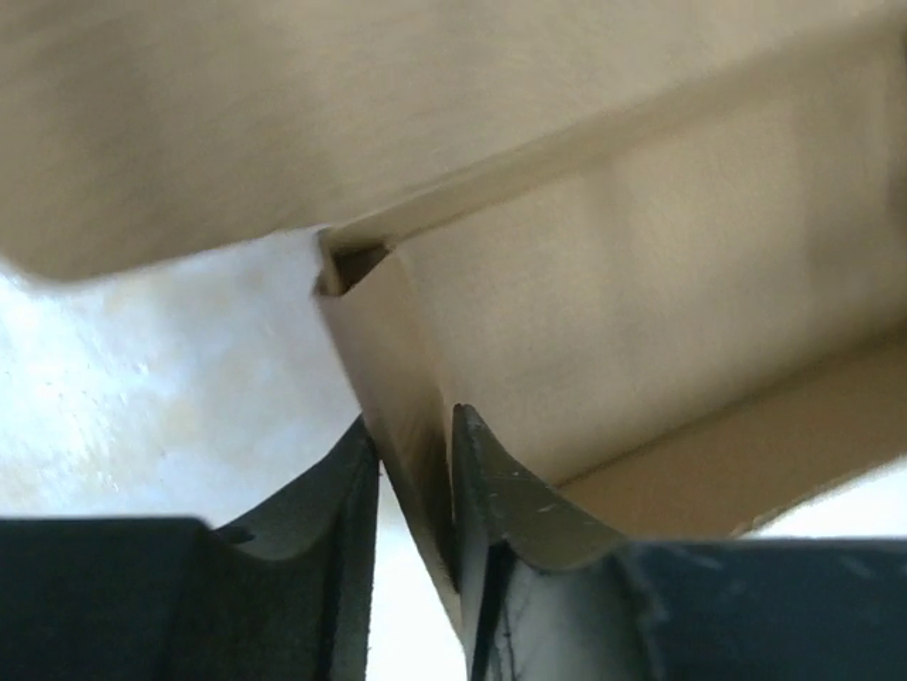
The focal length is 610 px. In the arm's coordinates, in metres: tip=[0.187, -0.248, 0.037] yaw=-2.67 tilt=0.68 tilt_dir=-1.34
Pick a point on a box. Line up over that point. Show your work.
Box: at (699, 290)
Going straight down, the gripper lands at: (419, 420)
Gap right in the picture: about 0.087 m
Gap up in the picture: about 0.027 m
Picture right, in the arm's axes = (cos(yaw), sin(yaw)) = (cos(-2.67), sin(-2.67)) = (-0.891, -0.454)
Picture up, in the arm's axes = (-sin(yaw), cos(yaw)) = (0.454, -0.891)
Move = gap right * picture right + gap up * picture up = 0.087 * (-0.891, -0.454) + 0.027 * (0.454, -0.891) = (-0.065, -0.064) m
New position = tip + move = (0.187, -0.248) + (-0.065, -0.064) = (0.122, -0.312) m
Length of the move = sqrt((-0.065)^2 + (-0.064)^2) = 0.091 m
Lined up before the move (within 0.02 m)? 0.091 >= 0.02, so no
